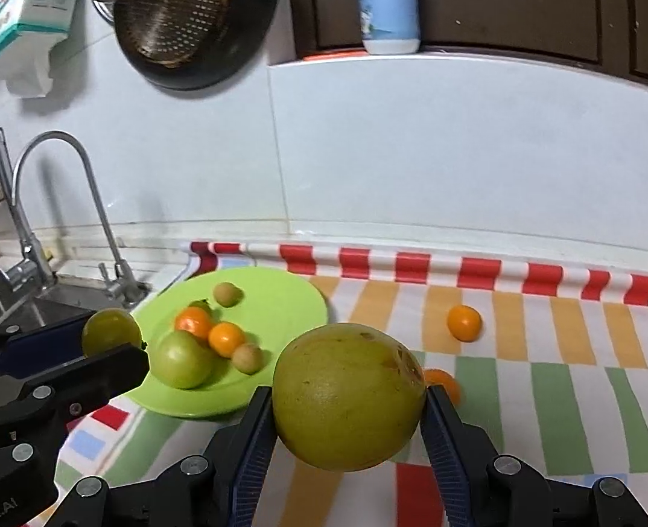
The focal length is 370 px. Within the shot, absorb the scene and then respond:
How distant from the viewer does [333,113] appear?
0.370m

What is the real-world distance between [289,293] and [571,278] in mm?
310

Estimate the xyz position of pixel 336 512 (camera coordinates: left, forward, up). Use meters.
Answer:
(-0.005, 0.196, -0.155)

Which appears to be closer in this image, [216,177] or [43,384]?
[43,384]

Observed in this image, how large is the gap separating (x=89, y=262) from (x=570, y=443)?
0.733 metres

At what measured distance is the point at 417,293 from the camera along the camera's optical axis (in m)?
0.395

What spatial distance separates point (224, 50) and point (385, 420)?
14.98 inches

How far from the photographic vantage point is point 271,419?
10.8 centimetres

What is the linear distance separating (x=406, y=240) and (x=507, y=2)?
0.312 m

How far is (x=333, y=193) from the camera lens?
41.7cm

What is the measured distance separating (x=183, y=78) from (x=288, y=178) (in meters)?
0.177

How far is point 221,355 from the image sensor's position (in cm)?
31.6

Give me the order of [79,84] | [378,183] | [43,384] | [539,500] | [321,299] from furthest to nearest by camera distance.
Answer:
[79,84] → [378,183] → [321,299] → [43,384] → [539,500]

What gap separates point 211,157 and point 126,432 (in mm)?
327

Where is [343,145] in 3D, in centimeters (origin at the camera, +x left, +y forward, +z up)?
(-2.0, 38.5, 12.6)

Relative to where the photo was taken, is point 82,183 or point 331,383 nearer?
point 331,383

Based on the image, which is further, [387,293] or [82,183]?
[82,183]

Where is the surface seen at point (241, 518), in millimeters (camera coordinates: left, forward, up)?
(20, 68, -57)

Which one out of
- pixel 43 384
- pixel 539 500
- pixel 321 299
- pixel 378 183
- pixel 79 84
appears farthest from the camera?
pixel 79 84

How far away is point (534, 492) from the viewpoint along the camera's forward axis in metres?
0.058

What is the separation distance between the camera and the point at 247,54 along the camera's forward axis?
35.1cm

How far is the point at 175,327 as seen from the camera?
1.096 feet

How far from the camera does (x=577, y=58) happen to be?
0.994 ft
